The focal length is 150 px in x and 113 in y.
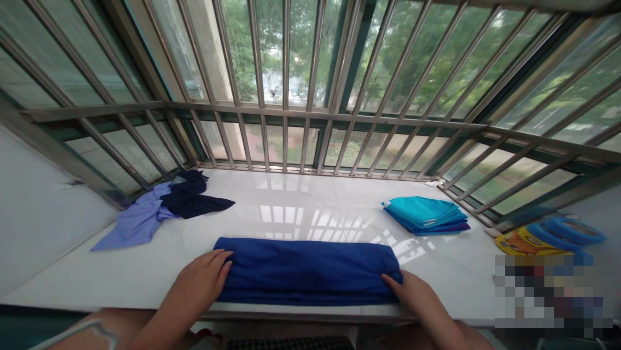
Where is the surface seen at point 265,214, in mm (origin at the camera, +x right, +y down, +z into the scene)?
(-352, 500, 1297)

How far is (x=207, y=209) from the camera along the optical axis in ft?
1.99

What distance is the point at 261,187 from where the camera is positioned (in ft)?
3.29

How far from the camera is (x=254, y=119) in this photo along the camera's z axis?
72.5 cm

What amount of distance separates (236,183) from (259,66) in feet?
2.61

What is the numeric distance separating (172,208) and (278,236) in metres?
1.31

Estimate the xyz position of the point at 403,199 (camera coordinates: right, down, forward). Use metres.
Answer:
(0.435, 0.172, 0.671)

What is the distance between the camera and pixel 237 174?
904 mm

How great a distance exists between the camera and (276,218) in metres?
1.36

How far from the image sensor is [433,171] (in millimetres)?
910

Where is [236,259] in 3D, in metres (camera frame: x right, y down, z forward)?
(-0.195, 0.331, 0.422)

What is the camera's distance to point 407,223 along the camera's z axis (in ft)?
1.88

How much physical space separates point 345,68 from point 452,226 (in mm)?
873

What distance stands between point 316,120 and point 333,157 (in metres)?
5.06

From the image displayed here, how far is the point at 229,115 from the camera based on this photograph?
28.19 inches

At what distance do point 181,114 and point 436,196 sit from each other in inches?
55.54

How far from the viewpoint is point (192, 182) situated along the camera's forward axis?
0.71m
